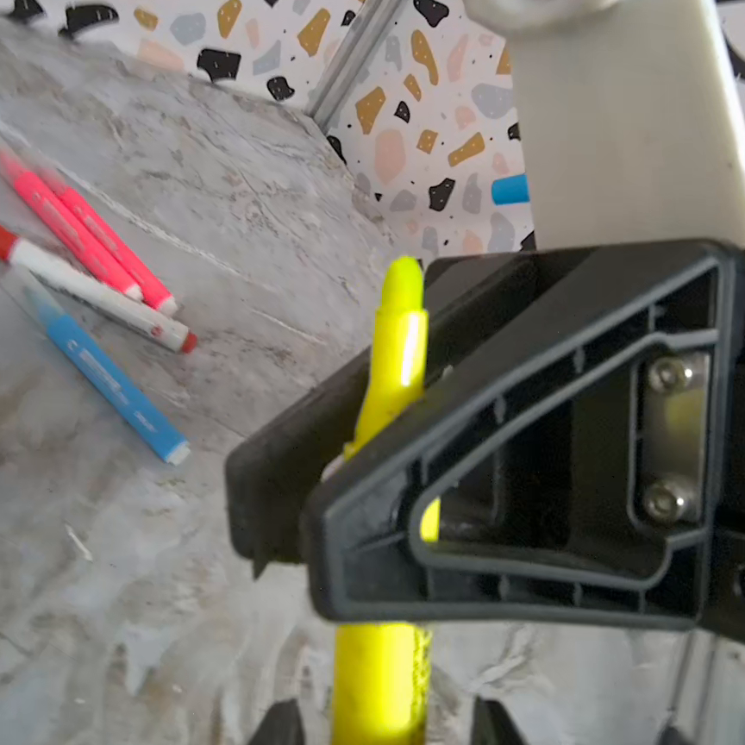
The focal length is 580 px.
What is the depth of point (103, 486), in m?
0.290
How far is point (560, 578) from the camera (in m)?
0.098
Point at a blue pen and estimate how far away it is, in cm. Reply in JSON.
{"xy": [37, 301], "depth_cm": 31.7}
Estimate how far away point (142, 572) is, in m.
0.279
